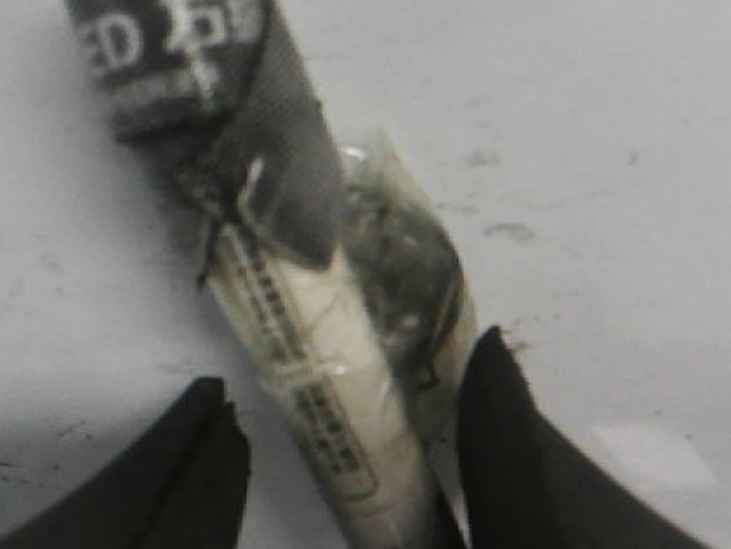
- Judge whether the whiteboard at (x=704, y=125) lies more than 0.23 m away from the camera.
- No
- Measure the straight-line distance from the whiteboard at (x=704, y=125) to the marker at (x=271, y=284). Round it. Tell me briefly.
- Straight line: 0.06 m.
- In this picture, how far from the camera is point (x=155, y=4)? Round it. Tell me briefly.
- 0.08 m from the camera.
- How far is the marker at (x=271, y=284) from me, looking through this camera? Round it. Answer in a sentence.
- The camera is 0.10 m from the marker at (x=271, y=284).
